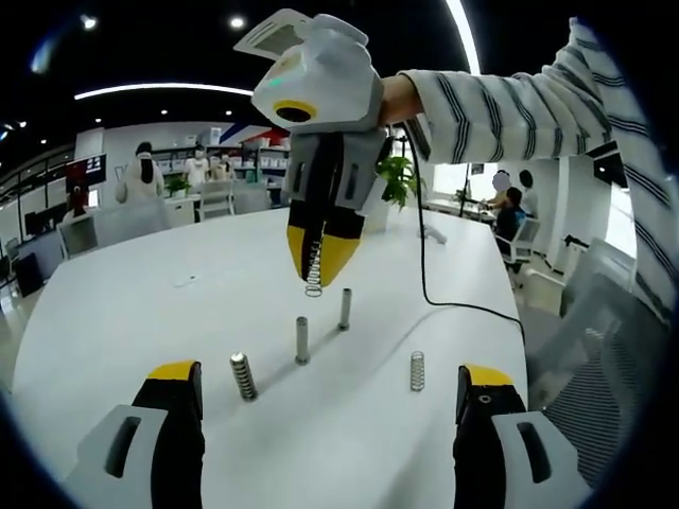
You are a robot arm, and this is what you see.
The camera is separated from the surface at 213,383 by 18.6 centimeters.
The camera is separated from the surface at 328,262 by 17.3 centimeters.
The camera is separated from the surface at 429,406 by 17.6 centimeters.
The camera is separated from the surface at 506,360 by 22.1 centimeters.
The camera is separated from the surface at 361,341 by 27.4 centimeters.
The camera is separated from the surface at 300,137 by 16.5 centimeters.
